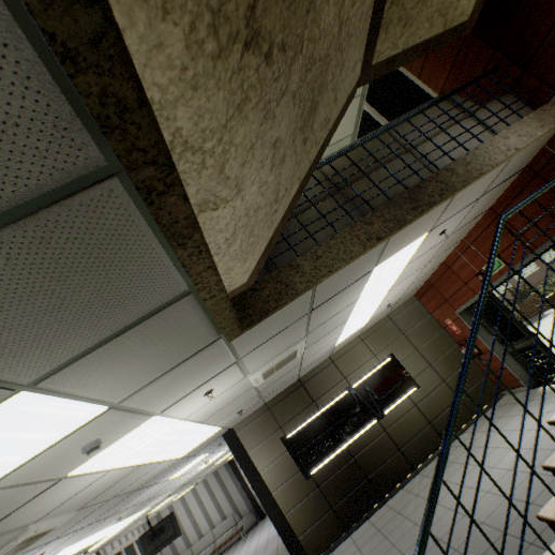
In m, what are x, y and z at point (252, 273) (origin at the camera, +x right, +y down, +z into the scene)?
(-0.21, -0.03, 3.00)

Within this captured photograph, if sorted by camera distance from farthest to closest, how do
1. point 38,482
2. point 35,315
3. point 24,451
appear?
point 38,482, point 24,451, point 35,315

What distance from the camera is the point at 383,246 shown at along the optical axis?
3.77 m

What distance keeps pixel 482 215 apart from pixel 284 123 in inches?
207

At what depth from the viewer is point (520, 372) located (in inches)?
296

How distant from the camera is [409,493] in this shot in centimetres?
690

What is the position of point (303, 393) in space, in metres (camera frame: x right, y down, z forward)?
(0.67, 2.90, 8.44)

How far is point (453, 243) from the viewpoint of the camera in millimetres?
6579

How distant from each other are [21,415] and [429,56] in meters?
6.74

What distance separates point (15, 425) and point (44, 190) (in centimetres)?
174

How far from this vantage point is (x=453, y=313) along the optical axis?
8.33m

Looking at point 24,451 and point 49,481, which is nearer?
point 24,451

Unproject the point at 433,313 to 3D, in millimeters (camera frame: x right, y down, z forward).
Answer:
(4259, 981, 9100)

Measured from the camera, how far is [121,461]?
169 inches

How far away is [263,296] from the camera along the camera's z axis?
3.00 metres

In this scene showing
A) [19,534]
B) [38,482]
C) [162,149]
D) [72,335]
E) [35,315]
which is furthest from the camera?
[19,534]

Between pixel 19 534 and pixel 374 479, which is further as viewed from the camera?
pixel 374 479

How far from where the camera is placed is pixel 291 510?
7.39 metres

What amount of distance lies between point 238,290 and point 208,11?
2.03 metres

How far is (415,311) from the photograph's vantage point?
9271mm

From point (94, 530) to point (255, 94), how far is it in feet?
32.6

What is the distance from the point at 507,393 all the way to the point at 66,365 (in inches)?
375

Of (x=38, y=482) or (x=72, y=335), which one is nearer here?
(x=72, y=335)
